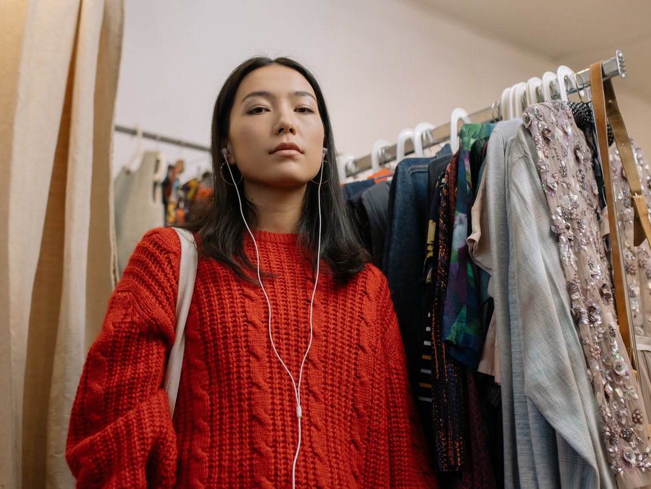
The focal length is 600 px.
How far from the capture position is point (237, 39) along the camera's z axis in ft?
8.12

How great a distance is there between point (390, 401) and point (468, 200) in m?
0.42

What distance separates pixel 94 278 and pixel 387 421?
76 cm

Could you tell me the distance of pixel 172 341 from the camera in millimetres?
1015

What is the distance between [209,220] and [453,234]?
482 millimetres

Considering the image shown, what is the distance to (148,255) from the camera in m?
1.04

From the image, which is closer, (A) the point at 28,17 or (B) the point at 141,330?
(B) the point at 141,330

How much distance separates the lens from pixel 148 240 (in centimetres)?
107

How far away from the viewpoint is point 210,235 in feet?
3.73

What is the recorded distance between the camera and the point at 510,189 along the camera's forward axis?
1.10 m

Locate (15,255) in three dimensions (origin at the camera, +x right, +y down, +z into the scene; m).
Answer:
(-0.58, 0.02, 1.12)

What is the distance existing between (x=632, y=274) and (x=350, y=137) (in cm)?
159

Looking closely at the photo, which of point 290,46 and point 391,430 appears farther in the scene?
point 290,46

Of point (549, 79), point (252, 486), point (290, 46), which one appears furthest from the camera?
point (290, 46)

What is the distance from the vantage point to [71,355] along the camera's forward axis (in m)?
1.19

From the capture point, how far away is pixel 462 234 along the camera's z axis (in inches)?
46.3

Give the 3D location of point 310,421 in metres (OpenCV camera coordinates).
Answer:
(-0.03, 0.29, 0.99)

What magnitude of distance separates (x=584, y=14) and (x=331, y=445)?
2809 mm

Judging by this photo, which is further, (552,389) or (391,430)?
(391,430)

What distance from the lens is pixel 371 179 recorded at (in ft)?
5.38

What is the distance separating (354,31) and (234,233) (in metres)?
1.89

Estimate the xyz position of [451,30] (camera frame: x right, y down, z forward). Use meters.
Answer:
(0.65, -1.10, 3.11)

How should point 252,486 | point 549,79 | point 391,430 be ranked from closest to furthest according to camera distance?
point 252,486 < point 391,430 < point 549,79
